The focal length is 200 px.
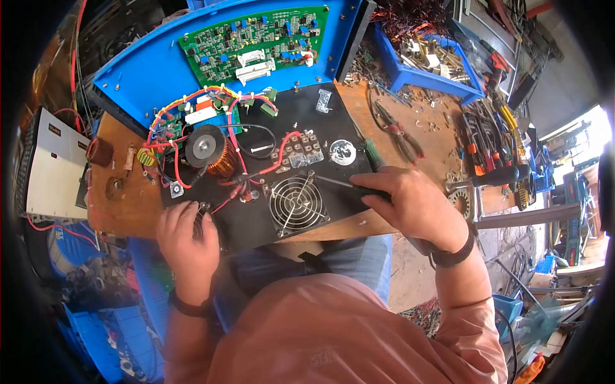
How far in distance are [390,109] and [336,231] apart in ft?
0.973

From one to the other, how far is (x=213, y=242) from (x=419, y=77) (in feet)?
1.684

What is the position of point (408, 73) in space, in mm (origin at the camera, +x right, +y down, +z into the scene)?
(209, -250, 343)

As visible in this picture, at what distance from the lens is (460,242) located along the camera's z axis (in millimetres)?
184

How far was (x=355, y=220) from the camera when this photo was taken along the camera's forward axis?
34.3cm

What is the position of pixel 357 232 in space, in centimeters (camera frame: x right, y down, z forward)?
(7.9, 8.1, 34.7)

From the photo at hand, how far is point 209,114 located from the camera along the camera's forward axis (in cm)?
26.2

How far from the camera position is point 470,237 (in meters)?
0.189

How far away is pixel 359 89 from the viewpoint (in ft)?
1.310

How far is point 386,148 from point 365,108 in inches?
3.88

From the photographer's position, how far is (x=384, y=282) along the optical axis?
0.472m

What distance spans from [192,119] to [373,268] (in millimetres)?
520

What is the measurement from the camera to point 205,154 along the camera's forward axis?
8.87 inches

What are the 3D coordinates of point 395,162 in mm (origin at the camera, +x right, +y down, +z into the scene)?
(167, -51, 377)

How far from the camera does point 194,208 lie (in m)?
0.247

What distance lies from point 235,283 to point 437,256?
43.0cm

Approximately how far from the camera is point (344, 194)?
0.329 m
